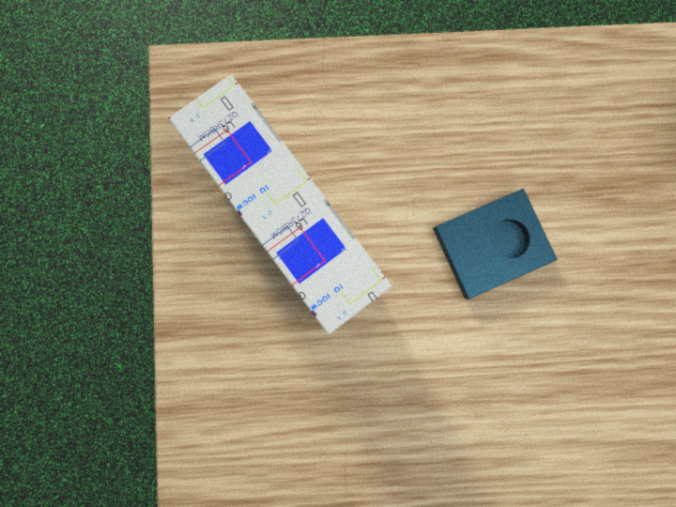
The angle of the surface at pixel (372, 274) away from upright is 90 deg.
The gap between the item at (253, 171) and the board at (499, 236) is 6 centimeters.
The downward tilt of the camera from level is 85 deg.
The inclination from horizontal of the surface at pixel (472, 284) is 0 deg.
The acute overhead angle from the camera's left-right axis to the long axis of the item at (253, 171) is 53 deg.
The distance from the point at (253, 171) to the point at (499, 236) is 19 centimeters.
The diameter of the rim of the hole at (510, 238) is 3 centimeters.
